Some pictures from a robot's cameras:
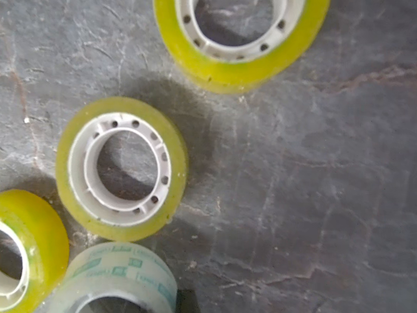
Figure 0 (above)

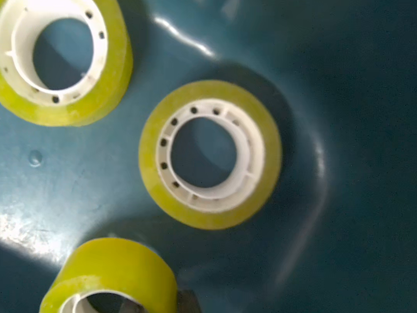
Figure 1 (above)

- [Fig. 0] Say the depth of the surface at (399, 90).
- 3.9 in
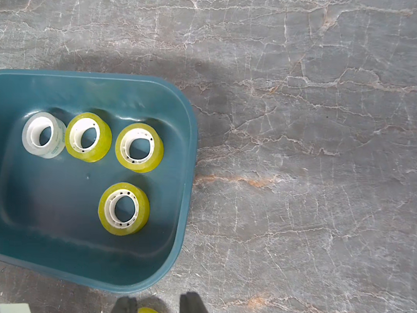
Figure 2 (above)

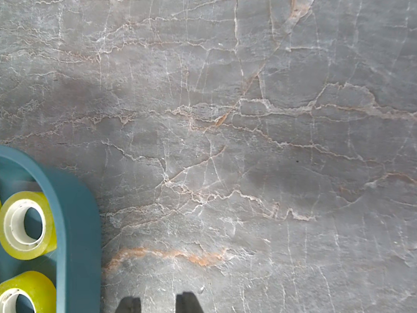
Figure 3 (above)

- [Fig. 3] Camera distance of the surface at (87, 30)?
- 7.7 in
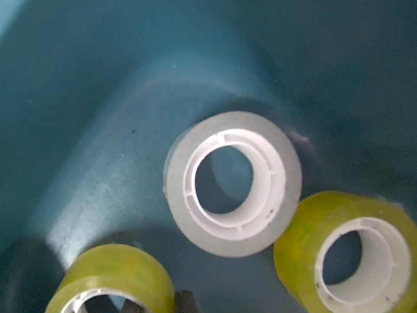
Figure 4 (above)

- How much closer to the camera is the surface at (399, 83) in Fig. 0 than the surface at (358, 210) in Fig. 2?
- 6.1 in
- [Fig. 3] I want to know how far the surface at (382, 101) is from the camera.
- 7.1 in
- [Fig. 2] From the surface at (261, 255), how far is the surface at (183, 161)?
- 4.3 in
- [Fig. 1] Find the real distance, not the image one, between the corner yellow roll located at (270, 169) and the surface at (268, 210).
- 0.9 in
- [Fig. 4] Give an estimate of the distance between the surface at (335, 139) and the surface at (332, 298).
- 2.3 in
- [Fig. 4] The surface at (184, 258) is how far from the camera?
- 4.2 in
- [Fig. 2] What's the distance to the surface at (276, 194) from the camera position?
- 10.2 in
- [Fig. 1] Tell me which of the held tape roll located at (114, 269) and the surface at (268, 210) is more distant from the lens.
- the surface at (268, 210)
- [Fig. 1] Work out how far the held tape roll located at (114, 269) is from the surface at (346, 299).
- 2.9 in
